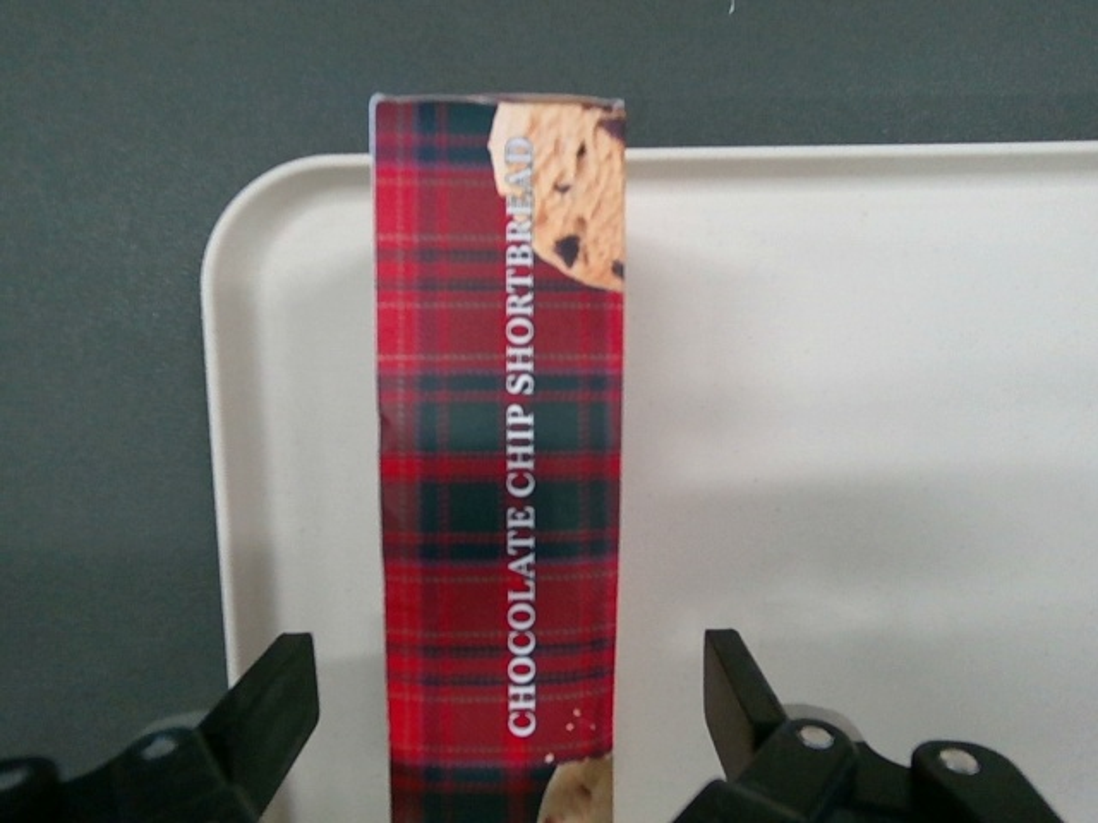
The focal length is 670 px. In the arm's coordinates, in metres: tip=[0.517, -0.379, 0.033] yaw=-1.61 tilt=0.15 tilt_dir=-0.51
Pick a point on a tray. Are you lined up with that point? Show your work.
Tray: at (858, 429)
Spot straight below the gripper: (504, 633)
Gap right in the picture ≈ 0.102 m
Gap up in the picture ≈ 0.047 m
Picture right, in the arm's axes = (cos(yaw), sin(yaw)) = (cos(-1.61), sin(-1.61)) = (-0.039, -0.999)
Picture up, in the arm's axes = (-sin(yaw), cos(yaw)) = (0.999, -0.039)
Move = gap right × picture right + gap up × picture up = 0.102 × (-0.039, -0.999) + 0.047 × (0.999, -0.039) = (0.043, -0.104) m
Goal = tip + move = (0.517, -0.379) + (0.043, -0.104) = (0.560, -0.483) m
Length of the move = √(0.043² + (-0.104)²) = 0.113 m
Lined up (within 0.02 m)? 0.113 ≥ 0.02, so no
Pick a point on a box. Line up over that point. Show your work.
Box: at (498, 463)
Spot straight below the gripper: (504, 633)
Gap right in the picture ≈ -0.001 m
Gap up in the picture ≈ 0.046 m
Picture right, in the arm's axes = (cos(yaw), sin(yaw)) = (cos(-1.61), sin(-1.61)) = (-0.039, -0.999)
Picture up, in the arm's axes = (-sin(yaw), cos(yaw)) = (0.999, -0.039)
Move = gap right × picture right + gap up × picture up = -0.001 × (-0.039, -0.999) + 0.046 × (0.999, -0.039) = (0.046, -0.001) m
Goal = tip + move = (0.517, -0.379) + (0.046, -0.001) = (0.563, -0.380) m
Length of the move = √(0.046² + (-0.001)²) = 0.046 m
Already lined up (within 0.02 m)? 0.046 ≥ 0.02, so no
